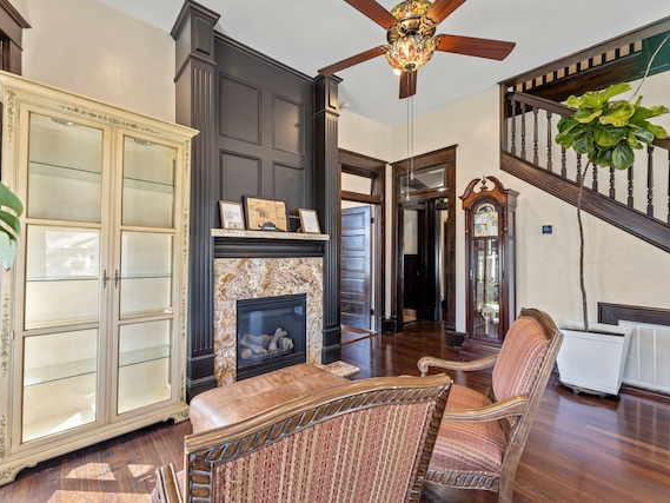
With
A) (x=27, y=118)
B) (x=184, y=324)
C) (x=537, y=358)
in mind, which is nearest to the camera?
(x=537, y=358)

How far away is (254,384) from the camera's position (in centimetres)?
193

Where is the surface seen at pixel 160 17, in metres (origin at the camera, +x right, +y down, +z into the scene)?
(-1.50, -2.02, 2.74)

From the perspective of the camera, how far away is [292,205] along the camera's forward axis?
3.63 metres

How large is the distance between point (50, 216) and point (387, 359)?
3.45 metres

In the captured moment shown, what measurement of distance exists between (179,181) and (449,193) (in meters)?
3.56

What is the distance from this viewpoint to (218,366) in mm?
2901

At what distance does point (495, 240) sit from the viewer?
3808 mm

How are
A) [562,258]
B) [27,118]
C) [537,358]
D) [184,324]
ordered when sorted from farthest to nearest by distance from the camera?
[562,258] → [184,324] → [27,118] → [537,358]

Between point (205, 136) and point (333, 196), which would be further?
point (333, 196)

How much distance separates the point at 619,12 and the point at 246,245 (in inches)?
155

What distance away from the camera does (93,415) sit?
2102 mm

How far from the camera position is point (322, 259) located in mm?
3747

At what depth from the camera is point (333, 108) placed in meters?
3.74

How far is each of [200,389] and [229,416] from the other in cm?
136

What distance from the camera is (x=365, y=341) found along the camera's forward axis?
187 inches

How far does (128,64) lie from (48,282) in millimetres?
1924

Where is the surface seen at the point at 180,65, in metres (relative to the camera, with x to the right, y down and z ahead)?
(-1.39, -1.67, 2.87)

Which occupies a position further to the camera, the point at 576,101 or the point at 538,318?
the point at 576,101

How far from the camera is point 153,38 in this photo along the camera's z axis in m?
2.85

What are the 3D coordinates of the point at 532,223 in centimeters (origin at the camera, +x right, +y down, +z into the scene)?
(233, -33, 380)

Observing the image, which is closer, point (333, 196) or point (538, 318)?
point (538, 318)

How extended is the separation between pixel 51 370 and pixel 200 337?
0.97 meters
